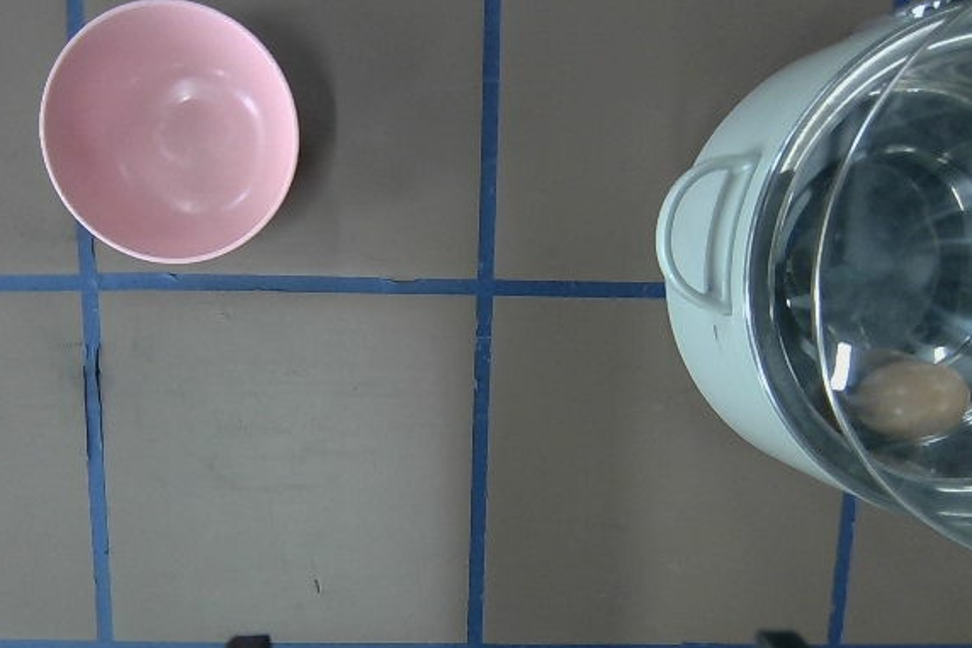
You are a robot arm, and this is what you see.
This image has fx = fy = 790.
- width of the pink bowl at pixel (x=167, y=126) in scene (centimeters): 13.4
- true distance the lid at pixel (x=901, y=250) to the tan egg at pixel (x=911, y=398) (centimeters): 8.8
